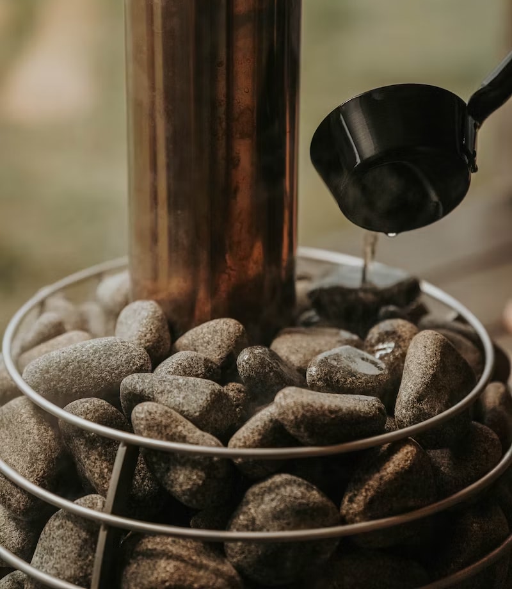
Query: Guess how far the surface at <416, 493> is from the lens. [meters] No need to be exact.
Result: 0.75 m
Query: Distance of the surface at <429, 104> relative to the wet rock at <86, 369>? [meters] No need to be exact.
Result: 0.29 m
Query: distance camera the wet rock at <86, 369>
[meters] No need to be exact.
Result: 0.81 m
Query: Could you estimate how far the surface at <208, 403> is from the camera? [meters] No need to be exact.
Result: 0.77 m
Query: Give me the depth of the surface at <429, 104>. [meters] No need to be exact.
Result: 0.78 m
